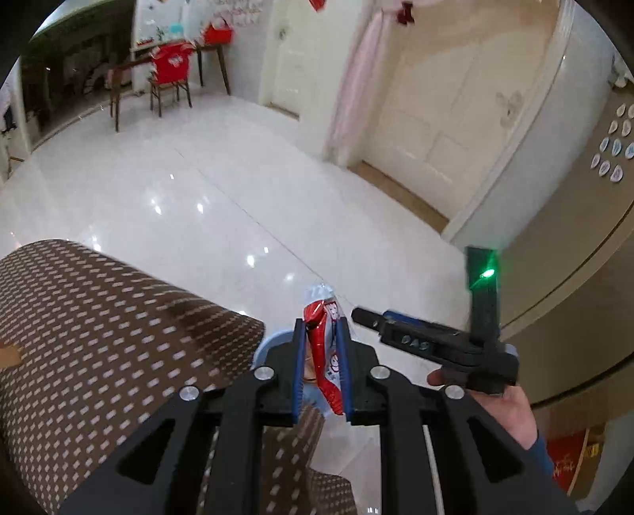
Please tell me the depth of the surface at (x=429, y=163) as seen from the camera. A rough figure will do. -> approx. 1.4 m
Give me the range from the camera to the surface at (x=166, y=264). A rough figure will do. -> approx. 0.9 m
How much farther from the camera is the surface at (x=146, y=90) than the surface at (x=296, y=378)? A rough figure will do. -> approx. 2.2 m
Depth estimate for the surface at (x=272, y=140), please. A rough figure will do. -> approx. 1.7 m
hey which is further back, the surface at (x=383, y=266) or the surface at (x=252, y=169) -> the surface at (x=252, y=169)
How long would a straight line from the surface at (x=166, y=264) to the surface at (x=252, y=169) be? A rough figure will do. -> approx. 0.8 m
